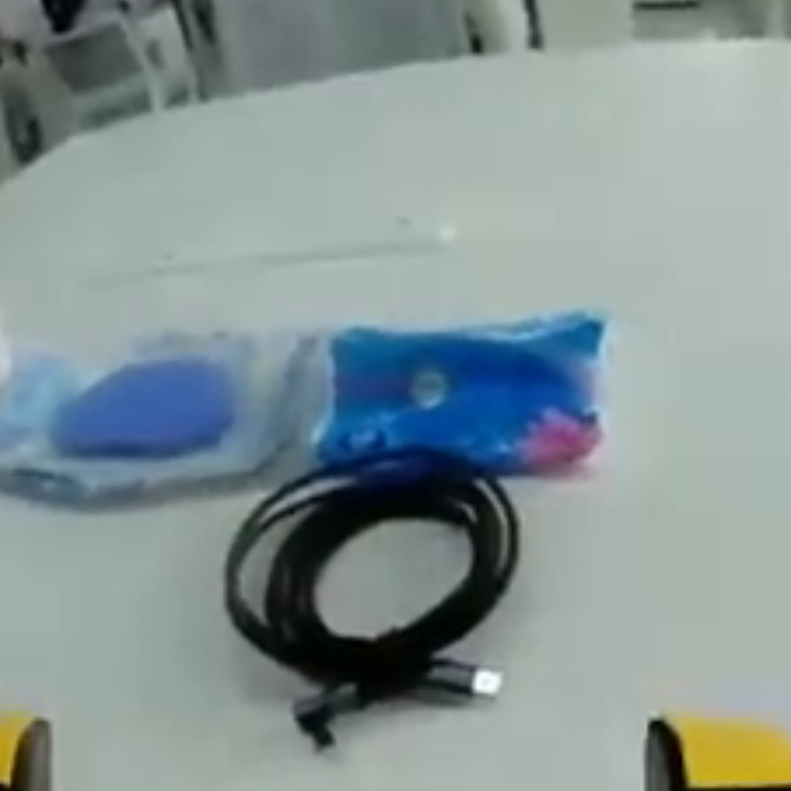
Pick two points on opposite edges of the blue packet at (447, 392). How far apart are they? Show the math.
Physical span ≈ 12.5 cm
Edges: (330, 392), (596, 392)
Apparent span = 596 − 330 = 266 px
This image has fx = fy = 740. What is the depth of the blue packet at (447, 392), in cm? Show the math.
Distance from the camera = focal length × physical span / apparent span = 740 × 12.5 / 266 = 34.8 cm
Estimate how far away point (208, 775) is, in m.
0.227
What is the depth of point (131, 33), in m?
2.804
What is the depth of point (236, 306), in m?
0.499
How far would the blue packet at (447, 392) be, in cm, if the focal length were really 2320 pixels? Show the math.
Distance from the camera = focal length × physical span / apparent span = 2320 × 12.5 / 266 = 109.0 cm
